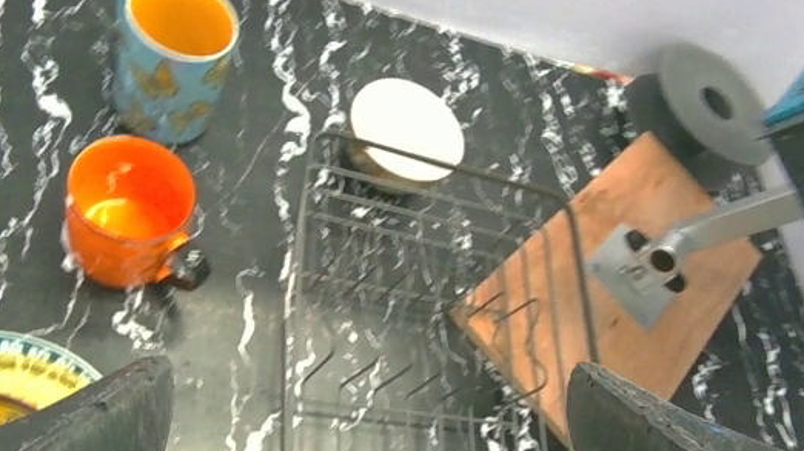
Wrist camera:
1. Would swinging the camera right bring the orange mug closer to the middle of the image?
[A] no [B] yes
[A]
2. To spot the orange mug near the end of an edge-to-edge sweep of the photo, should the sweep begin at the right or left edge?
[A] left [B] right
[B]
